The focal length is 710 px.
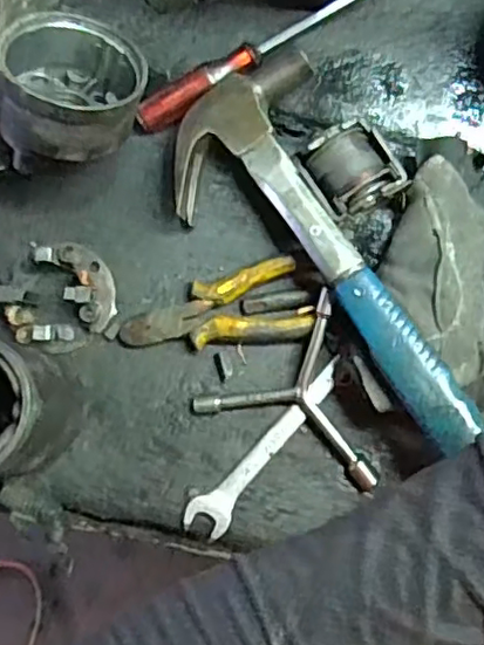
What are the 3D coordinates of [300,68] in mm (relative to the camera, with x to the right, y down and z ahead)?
(39, -170, 456)

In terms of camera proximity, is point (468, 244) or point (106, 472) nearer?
point (468, 244)

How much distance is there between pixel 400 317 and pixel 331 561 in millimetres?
195

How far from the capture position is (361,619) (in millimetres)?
238

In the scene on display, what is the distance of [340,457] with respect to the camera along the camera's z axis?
18.09 inches

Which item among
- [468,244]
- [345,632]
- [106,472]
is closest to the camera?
[345,632]

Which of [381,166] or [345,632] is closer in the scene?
[345,632]

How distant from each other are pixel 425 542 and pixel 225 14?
0.385 meters

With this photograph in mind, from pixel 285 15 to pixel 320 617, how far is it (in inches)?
15.78

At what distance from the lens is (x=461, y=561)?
0.753 feet

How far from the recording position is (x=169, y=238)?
1.626 ft

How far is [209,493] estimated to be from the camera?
473 mm

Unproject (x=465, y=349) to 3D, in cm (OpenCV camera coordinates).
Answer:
(13.8, 1.6, 42.8)

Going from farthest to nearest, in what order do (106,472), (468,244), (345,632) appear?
(106,472) → (468,244) → (345,632)

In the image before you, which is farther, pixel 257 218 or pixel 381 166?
pixel 257 218

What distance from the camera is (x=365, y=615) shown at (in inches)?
9.37

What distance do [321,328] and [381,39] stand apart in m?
0.212

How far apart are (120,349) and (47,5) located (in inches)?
8.68

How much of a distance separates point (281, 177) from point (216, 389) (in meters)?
0.147

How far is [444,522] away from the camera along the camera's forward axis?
0.775ft

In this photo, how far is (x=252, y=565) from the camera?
0.264 m

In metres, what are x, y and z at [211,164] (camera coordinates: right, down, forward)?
(-0.021, -0.111, 0.493)

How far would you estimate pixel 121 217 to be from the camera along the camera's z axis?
50.0 cm
